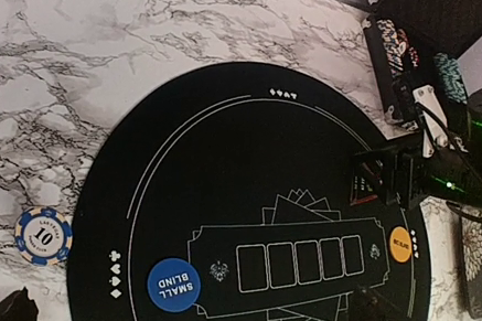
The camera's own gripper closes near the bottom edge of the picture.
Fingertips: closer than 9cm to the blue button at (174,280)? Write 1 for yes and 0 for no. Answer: 0
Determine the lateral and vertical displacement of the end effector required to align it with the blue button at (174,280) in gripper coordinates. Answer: 1.3cm left, 16.6cm down
